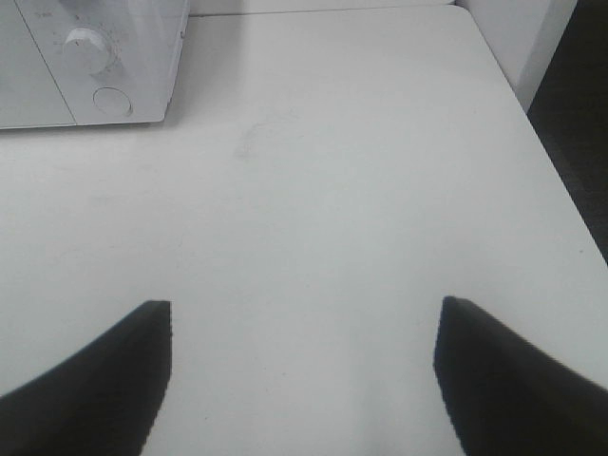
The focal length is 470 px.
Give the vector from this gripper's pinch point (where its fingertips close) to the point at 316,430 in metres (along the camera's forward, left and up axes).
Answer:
(0.196, -0.008, -0.115)

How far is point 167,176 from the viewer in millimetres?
474

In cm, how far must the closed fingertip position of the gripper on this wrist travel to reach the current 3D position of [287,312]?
25.8

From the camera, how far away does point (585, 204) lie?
135.2 cm

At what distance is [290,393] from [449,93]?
1.282 ft

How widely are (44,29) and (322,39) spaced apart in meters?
0.339

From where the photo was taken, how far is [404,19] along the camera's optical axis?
2.200 feet

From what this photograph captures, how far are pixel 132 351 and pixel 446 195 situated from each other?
0.399m

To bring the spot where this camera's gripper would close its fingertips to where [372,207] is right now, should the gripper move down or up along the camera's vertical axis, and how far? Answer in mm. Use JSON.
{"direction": "up", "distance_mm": 33}

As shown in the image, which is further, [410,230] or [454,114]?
[454,114]

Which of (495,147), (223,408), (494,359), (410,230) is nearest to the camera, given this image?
(494,359)

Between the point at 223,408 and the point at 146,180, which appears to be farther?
the point at 146,180

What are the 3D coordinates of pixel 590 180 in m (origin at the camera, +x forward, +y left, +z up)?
(1.412, -0.844, 0.084)

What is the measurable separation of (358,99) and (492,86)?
16.1 centimetres

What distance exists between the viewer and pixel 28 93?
18.45 inches

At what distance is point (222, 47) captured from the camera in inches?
24.56

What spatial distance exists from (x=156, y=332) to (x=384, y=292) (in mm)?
297

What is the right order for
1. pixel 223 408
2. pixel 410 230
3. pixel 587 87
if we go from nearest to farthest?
pixel 223 408 < pixel 410 230 < pixel 587 87

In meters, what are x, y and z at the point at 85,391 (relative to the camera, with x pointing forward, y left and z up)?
(0.076, 0.035, -0.029)

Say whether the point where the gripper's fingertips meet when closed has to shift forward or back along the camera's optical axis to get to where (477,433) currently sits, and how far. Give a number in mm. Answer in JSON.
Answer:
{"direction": "back", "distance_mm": 22}

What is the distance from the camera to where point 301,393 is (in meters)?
0.332

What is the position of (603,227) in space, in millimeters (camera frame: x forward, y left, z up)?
(1299, -812, -49)

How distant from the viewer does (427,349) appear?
352 millimetres

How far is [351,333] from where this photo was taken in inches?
14.19

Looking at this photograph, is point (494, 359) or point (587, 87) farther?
point (587, 87)

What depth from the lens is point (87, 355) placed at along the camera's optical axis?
0.289 ft

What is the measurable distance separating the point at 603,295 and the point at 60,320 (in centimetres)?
42.6
